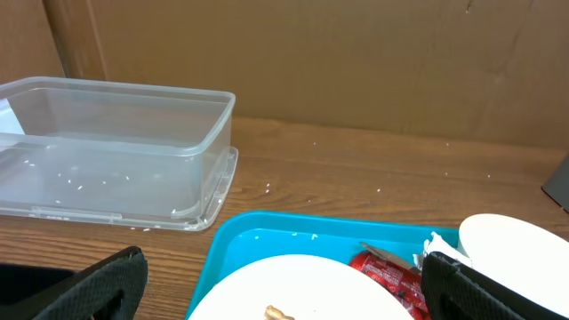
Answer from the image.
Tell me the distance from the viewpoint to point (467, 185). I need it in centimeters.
45.4
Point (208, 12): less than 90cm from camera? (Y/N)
Y
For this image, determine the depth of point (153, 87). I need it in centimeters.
42.2
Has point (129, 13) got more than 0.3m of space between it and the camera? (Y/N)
Y
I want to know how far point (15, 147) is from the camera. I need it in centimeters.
28.8
